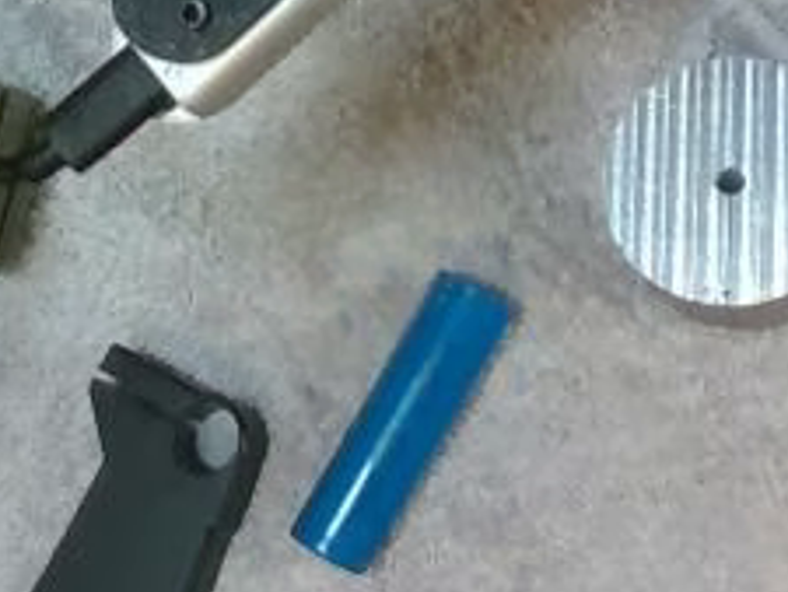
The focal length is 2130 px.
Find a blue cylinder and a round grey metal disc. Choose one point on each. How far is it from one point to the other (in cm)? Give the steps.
Blue cylinder: at (432, 373), depth ≈ 44.1 cm
Round grey metal disc: at (737, 162), depth ≈ 41.3 cm
Difference in the image plane ≈ 6.9 cm
Depth difference = 44.1 − 41.3 = 2.8 cm
Straight-line distance = √(difference in the image plane² + depth difference²) = √(6.9² + 2.8²) = 7.4 cm
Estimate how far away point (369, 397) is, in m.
0.447
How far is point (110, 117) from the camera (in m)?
0.358
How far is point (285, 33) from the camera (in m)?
0.347
